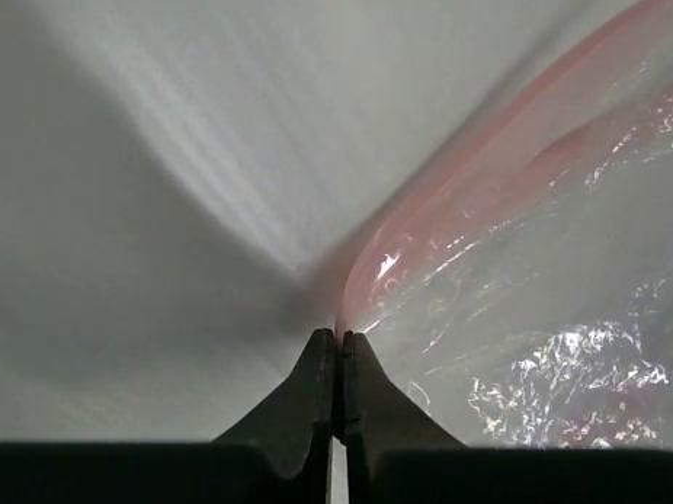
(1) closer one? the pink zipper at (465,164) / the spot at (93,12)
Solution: It's the spot at (93,12).
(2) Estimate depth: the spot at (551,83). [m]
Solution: It's about 0.154 metres away.
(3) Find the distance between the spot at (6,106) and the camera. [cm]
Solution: 9.8 centimetres or so.
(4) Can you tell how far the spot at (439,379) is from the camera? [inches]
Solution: Approximately 6.9 inches.
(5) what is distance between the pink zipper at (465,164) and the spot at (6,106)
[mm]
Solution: Best guess: 105 millimetres.
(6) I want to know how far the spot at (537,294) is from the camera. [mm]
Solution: It's about 178 millimetres away.
